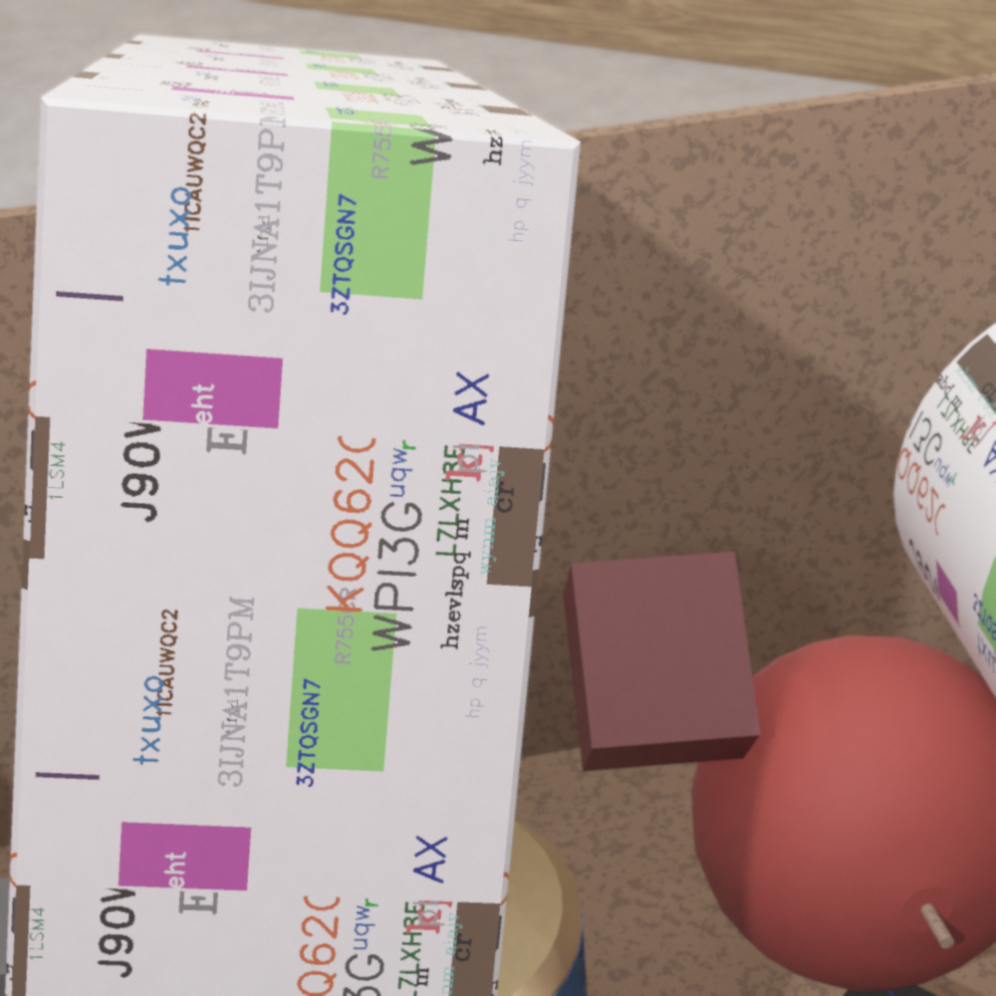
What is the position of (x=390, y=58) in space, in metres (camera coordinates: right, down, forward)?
(-0.021, -0.088, 0.433)

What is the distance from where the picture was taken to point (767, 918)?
1.358 feet

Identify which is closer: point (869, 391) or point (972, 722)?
point (972, 722)

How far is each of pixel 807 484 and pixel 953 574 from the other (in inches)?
4.59

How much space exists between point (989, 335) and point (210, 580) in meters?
0.217

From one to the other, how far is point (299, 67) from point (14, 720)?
0.219 m

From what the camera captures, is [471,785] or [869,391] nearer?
[471,785]

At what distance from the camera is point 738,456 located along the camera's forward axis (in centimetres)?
51.8

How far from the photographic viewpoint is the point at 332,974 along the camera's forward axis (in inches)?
10.49

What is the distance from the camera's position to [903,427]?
523 mm

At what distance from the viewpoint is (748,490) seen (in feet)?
1.718

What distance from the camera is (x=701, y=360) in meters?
0.502

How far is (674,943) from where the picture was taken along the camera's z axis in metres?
0.493

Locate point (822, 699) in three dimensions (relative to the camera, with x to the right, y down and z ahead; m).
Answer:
(0.062, 0.039, 0.412)

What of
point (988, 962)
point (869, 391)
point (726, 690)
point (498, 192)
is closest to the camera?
point (498, 192)

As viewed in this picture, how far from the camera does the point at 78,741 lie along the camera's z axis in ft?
0.839

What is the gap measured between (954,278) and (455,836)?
0.280 metres
